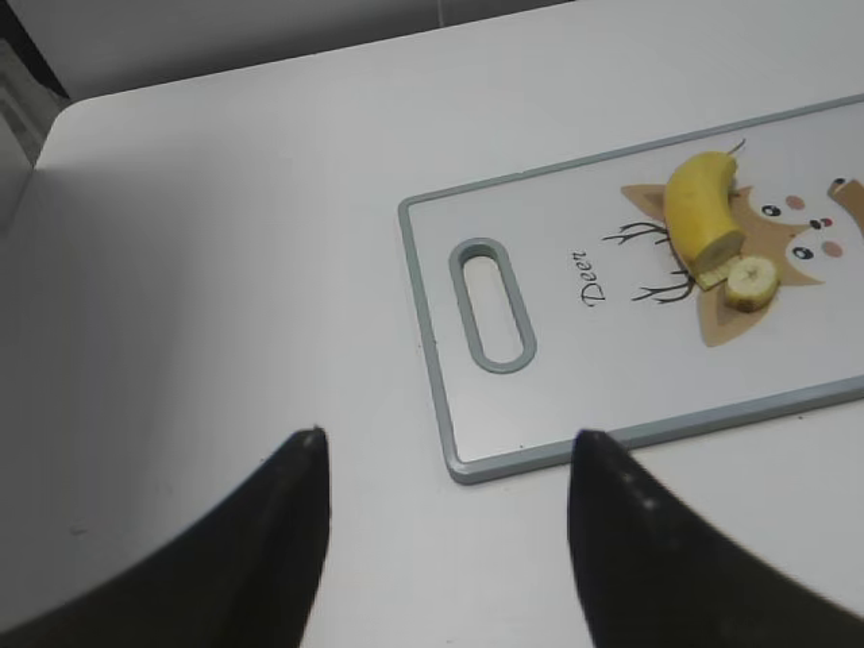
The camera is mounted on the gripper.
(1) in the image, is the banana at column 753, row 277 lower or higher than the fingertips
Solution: Higher
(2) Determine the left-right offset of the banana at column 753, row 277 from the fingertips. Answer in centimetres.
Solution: Right 17.8 centimetres
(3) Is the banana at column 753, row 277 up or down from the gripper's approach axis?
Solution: Down
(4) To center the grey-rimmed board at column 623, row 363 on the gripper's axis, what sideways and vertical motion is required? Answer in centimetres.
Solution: Right 10.0 centimetres; down 8.8 centimetres
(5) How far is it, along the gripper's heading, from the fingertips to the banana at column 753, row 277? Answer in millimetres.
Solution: Approximately 264 millimetres
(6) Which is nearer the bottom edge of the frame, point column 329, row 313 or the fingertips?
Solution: The fingertips
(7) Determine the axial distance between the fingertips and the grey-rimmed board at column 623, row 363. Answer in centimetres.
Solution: Approximately 23.4 centimetres
